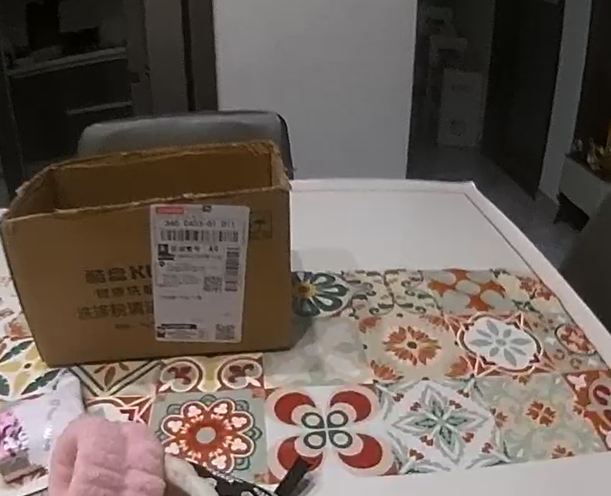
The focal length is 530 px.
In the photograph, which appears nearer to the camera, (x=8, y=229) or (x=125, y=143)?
(x=8, y=229)

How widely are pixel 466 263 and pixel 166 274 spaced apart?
37.0cm

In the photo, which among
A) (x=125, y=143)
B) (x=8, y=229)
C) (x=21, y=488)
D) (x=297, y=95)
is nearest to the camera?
(x=21, y=488)

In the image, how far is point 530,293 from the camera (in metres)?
0.566

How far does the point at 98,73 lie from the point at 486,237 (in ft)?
10.754

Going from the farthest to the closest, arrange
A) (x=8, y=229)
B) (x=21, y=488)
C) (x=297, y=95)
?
(x=297, y=95) > (x=8, y=229) > (x=21, y=488)

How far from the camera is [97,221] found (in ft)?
1.258

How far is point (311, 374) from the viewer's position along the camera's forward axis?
43.8 centimetres

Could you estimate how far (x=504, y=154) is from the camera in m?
3.419

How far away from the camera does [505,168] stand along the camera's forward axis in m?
3.396

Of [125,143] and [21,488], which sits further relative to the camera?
[125,143]

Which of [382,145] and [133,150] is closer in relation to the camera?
[133,150]

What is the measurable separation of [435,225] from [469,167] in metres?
2.905

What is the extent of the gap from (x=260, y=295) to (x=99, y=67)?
3.390 m

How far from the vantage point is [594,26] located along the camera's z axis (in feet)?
7.223

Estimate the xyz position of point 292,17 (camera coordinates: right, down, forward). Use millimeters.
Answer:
(-33, -703, 1483)

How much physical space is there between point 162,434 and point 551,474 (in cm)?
30.1

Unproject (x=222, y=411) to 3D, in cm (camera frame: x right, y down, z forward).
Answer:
(-6.5, 12.7, 39.5)

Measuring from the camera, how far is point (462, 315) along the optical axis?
521 mm

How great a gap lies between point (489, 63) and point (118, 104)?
2546 millimetres

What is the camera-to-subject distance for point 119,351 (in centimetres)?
44.0

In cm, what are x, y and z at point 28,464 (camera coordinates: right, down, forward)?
(-20.6, 14.9, 32.5)

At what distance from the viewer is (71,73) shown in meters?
3.251
